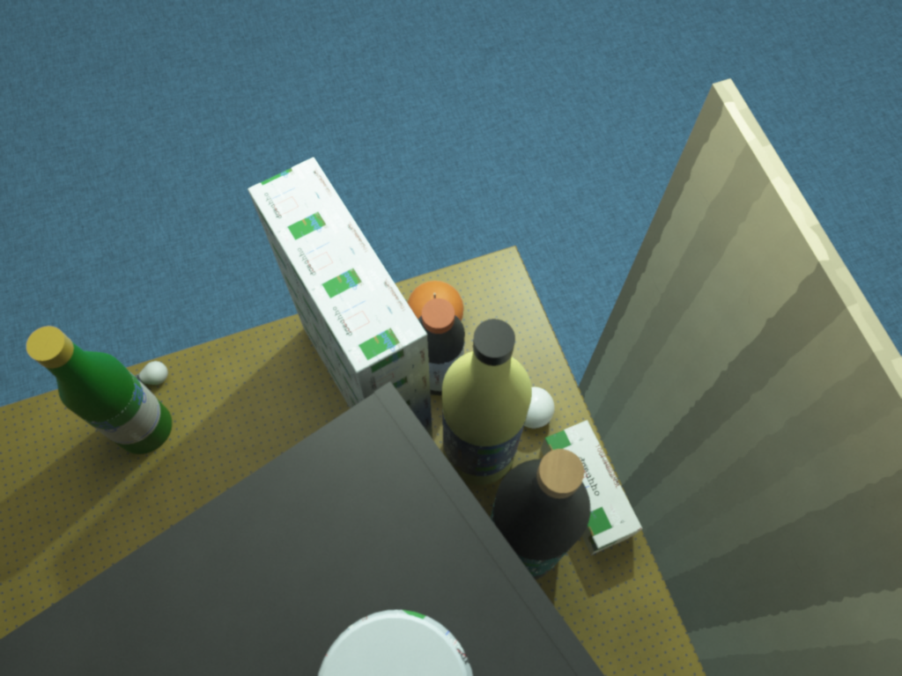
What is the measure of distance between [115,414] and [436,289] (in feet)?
1.110

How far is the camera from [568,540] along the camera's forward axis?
0.630 meters

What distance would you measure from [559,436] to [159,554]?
0.413m

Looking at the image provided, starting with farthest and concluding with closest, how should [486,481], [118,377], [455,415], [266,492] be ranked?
1. [486,481]
2. [118,377]
3. [455,415]
4. [266,492]

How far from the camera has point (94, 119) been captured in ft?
6.322

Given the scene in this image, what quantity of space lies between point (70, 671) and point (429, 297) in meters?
0.484

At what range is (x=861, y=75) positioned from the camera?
6.529ft

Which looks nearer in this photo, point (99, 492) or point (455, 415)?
point (455, 415)

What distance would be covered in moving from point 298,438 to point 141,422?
157 millimetres

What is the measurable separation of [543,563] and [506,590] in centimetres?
16.3

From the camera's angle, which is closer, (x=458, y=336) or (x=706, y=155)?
(x=458, y=336)

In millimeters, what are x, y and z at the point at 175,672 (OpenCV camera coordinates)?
(-173, 210, 513)

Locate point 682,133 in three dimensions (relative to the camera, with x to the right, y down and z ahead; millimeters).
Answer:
(543, -481, 1920)

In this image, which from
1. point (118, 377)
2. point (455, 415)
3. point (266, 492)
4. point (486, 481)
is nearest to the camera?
point (266, 492)

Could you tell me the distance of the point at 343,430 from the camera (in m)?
0.575

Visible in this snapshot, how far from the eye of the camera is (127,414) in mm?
763

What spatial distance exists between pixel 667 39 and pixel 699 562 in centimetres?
133.6

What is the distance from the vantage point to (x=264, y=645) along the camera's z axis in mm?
519

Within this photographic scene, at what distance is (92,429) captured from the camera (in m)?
0.866

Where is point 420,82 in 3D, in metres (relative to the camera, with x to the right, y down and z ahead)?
(-0.073, -0.618, 1.974)

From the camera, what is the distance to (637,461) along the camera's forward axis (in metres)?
1.425

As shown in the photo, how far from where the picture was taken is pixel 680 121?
1.933 metres

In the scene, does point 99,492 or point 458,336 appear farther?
point 99,492
